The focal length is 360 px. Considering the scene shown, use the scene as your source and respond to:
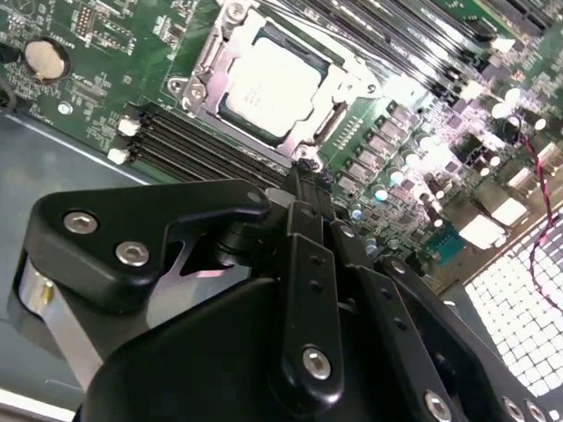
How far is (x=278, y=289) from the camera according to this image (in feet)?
0.276

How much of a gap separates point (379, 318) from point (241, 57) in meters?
0.153

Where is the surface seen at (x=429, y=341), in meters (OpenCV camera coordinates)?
(0.040, 0.036, 0.098)

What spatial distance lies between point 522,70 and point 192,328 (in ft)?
0.709

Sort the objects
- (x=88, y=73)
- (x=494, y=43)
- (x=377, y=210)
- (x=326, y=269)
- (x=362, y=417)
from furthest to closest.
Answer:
(x=377, y=210) → (x=88, y=73) → (x=494, y=43) → (x=326, y=269) → (x=362, y=417)

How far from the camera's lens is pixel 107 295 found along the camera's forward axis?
0.220 ft

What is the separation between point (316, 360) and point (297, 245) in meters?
0.036

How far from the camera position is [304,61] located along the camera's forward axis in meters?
0.188

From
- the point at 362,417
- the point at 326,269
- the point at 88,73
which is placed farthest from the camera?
the point at 88,73

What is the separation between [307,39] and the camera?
7.25 inches

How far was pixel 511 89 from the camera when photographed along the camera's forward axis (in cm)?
19.0

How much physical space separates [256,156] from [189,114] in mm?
46

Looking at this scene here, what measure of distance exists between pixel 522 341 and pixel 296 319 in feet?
0.553

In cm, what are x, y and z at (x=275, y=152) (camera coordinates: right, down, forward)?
(-0.4, -3.5, 22.0)

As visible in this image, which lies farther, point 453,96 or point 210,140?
point 210,140

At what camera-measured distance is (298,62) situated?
18.6cm

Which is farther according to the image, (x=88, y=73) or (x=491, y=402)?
(x=88, y=73)

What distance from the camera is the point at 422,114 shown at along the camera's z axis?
0.207m

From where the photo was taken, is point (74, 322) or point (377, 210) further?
point (377, 210)

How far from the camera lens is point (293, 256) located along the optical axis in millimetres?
89

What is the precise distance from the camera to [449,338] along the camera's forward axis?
9.5 centimetres

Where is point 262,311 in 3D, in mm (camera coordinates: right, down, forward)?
(-4, 22, 78)
